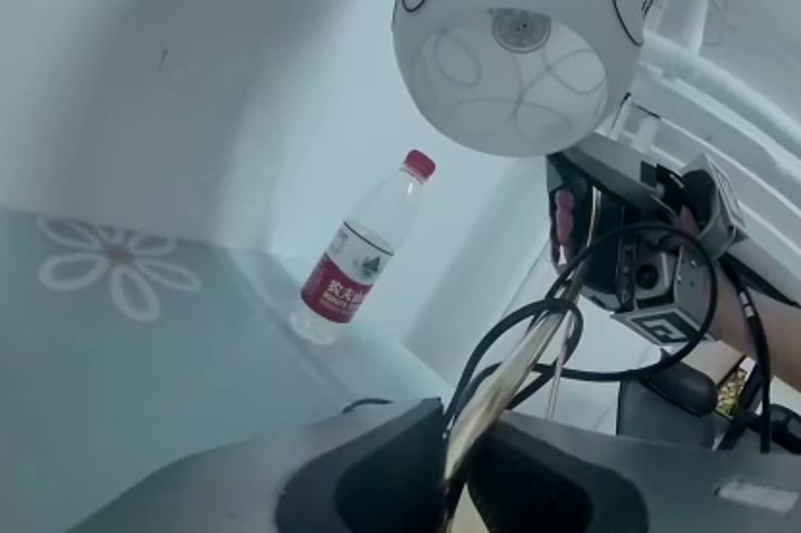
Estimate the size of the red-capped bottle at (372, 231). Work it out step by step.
Actual size: about 22.5 cm
Endpoints: (304, 335), (425, 154)
Apparent size = sqrt((425 - 304)^2 + (335 - 154)^2) = 218 px
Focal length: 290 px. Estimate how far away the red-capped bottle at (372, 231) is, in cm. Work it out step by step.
Depth = focal length * actual size / apparent size = 290 * 22.5 / 218 = 29.9 cm
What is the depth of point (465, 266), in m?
1.459
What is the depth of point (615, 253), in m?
0.203
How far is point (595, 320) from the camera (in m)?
1.191
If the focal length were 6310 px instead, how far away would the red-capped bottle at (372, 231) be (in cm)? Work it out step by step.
Depth = focal length * actual size / apparent size = 6310 * 22.5 / 218 = 651.3 cm
